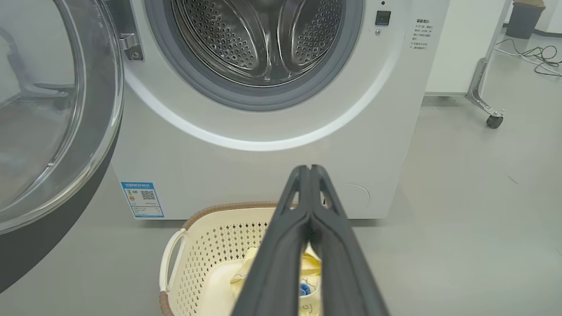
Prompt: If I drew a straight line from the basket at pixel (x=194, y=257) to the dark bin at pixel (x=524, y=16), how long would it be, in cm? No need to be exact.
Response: 347 cm

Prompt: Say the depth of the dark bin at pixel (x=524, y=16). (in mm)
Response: 2449 mm

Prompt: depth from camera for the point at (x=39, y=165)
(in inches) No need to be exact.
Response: 13 in

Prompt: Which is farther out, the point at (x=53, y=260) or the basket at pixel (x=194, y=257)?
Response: the point at (x=53, y=260)

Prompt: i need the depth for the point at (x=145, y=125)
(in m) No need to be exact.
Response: 0.54 m

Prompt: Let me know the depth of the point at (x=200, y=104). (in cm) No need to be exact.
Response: 53 cm

